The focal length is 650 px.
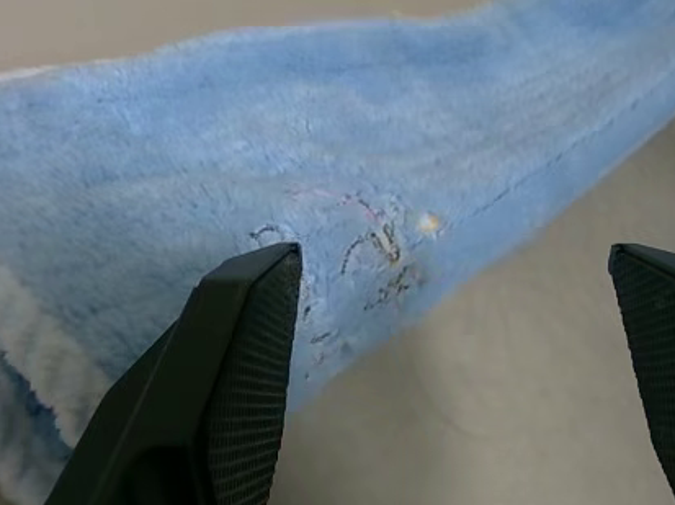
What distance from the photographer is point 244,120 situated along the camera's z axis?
18.3 centimetres

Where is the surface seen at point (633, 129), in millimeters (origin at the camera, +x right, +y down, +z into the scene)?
(133, -55, 278)

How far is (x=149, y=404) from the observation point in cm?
6.6

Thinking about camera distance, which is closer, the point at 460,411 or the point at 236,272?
the point at 236,272

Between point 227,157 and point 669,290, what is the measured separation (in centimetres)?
11.6

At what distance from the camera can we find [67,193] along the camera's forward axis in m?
0.139

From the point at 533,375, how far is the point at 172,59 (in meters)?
0.137

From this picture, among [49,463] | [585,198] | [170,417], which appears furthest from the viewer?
[585,198]

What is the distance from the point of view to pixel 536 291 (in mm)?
210

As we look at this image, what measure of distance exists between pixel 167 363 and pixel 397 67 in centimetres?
19.1

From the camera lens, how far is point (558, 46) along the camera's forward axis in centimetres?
27.7

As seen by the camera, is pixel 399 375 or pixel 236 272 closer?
pixel 236 272

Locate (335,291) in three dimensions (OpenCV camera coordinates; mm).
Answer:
(0, 9, 156)

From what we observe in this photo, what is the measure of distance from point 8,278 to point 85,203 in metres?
0.025

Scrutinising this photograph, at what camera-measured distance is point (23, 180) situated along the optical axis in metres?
0.137

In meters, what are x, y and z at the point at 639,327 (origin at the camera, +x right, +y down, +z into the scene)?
(0.046, 0.011, 0.095)

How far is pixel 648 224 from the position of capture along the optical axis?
269mm

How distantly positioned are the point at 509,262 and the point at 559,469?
0.227ft

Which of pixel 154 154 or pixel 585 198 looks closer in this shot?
pixel 154 154

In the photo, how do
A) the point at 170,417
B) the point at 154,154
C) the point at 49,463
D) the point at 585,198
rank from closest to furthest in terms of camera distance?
the point at 170,417
the point at 49,463
the point at 154,154
the point at 585,198

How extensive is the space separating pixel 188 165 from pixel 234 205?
19 millimetres

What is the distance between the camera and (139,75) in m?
0.169

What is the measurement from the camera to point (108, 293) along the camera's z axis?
0.124 metres
